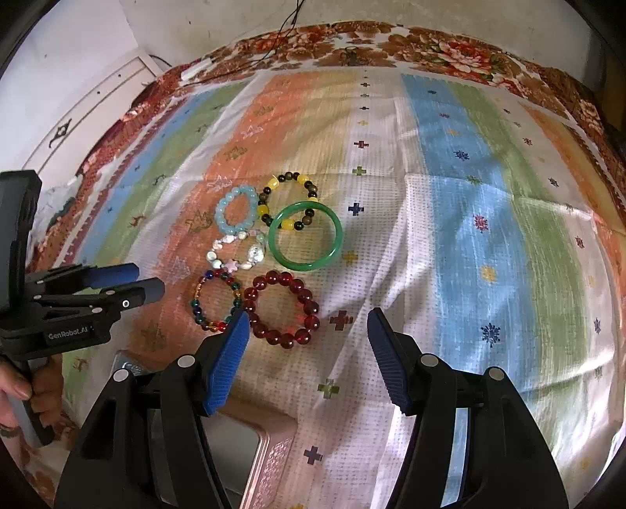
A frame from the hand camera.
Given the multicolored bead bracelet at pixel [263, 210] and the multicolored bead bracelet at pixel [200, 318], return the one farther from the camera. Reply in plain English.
The multicolored bead bracelet at pixel [263, 210] lies farther out.
